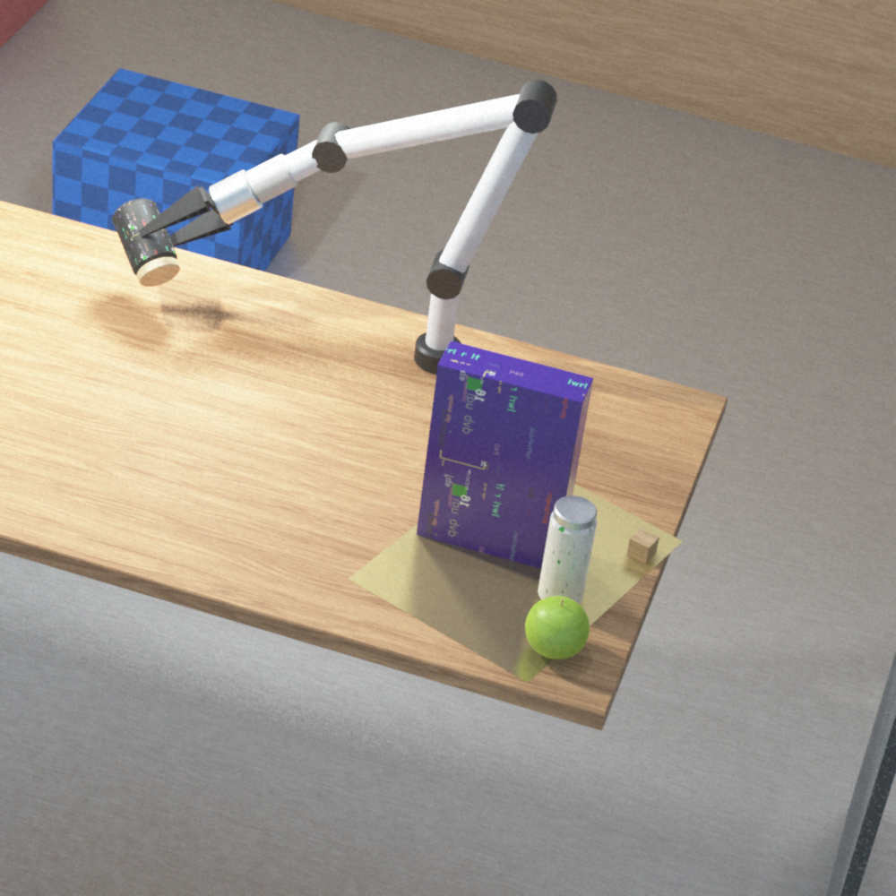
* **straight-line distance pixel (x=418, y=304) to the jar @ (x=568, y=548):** 196 centimetres
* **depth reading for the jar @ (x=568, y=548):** 308 centimetres
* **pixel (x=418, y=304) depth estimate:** 498 centimetres
